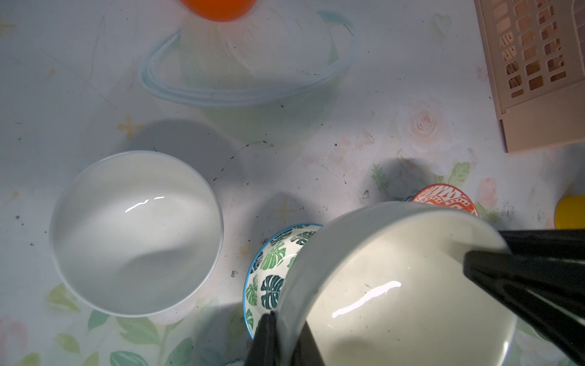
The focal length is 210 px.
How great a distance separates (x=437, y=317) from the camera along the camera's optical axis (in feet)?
0.412

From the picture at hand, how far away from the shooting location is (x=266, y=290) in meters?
0.225

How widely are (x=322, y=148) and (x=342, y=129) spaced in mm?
39

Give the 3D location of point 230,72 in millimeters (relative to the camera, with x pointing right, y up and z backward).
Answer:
(-73, 119, -248)

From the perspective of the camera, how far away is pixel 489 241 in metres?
0.104

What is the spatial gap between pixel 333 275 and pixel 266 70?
0.827 ft

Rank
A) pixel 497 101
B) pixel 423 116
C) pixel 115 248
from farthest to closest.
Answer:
pixel 497 101 > pixel 423 116 > pixel 115 248

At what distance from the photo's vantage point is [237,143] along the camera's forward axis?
0.798ft

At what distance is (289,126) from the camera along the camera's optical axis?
264 millimetres

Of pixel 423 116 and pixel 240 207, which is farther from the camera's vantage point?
pixel 423 116

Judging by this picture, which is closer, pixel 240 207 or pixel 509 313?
pixel 509 313

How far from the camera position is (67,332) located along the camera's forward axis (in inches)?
7.23

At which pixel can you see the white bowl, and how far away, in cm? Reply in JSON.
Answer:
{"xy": [135, 232], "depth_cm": 19.8}

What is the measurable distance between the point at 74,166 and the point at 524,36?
0.590 meters

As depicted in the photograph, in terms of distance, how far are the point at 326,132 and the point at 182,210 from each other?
19.1 cm

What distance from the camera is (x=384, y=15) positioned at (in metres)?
0.323

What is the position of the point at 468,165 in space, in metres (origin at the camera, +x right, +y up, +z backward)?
(0.277, 0.024, -0.348)

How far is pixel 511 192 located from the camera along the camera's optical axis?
14.66 inches
